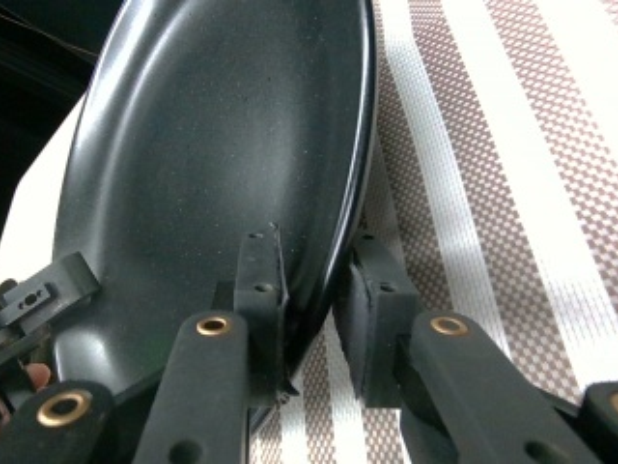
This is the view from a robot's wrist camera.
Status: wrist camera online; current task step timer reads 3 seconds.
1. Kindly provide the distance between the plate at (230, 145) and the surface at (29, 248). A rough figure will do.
0.44 m
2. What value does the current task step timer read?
3 seconds
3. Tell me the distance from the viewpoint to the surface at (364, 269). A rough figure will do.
0.08 m
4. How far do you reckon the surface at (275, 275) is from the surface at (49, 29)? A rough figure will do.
1.89 m
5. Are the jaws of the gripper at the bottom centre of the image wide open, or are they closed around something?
Closed around something
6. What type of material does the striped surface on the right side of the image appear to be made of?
Woven fabric
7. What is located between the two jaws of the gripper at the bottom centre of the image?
The rim of a dark plate
